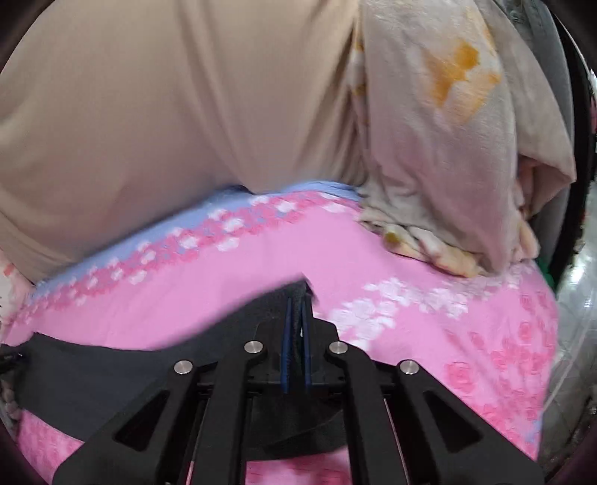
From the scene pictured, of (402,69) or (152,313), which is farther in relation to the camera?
(152,313)

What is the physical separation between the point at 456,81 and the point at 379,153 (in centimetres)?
19.7

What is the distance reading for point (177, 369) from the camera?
0.06m

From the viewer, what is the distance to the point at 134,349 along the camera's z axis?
22.5 centimetres

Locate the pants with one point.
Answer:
[112, 362]

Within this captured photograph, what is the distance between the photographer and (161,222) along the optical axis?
0.51m

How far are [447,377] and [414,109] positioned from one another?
304 millimetres

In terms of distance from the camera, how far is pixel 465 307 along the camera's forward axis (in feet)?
0.79

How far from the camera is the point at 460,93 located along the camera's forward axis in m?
0.16

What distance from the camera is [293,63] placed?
320 millimetres

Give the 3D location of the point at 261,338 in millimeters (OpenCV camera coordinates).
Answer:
(-14, 39, 85)

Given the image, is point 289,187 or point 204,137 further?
point 289,187

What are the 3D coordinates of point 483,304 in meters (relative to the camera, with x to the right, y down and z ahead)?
(0.264, 0.089, 0.235)

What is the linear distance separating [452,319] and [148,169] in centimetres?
57.8

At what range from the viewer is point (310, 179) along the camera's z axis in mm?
485

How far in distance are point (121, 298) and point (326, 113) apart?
52.1cm

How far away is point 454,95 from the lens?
169 mm

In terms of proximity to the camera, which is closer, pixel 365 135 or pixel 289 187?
pixel 365 135
